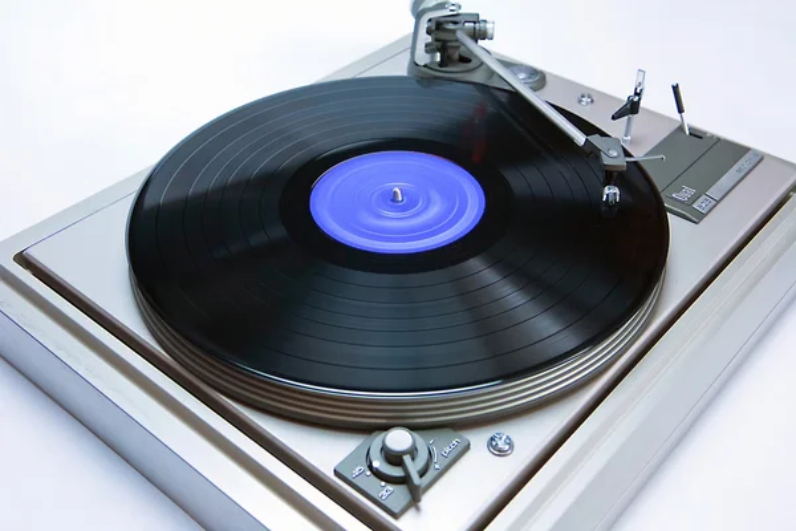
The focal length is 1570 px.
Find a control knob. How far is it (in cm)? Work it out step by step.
Position in the image: (399, 459)
Edges: (381, 434), (422, 497)
Size in pixels = √((422 − 381)² + (497 − 434)²) = 75 px
True size ≈ 3.7 cm
Depth = focal length × true size ÷ size in pixels = 1570 × 3.7 ÷ 75 = 77.5 cm
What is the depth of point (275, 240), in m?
0.88
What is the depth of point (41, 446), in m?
0.89
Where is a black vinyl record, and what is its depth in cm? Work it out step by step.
Position in the image: (370, 300)
Edges: (128, 236), (665, 248)
Size in pixels = √((665 − 128)² + (248 − 236)²) = 537 px
True size ≈ 29.8 cm
Depth = focal length × true size ÷ size in pixels = 1570 × 29.8 ÷ 537 = 87.1 cm
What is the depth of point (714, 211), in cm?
97.4
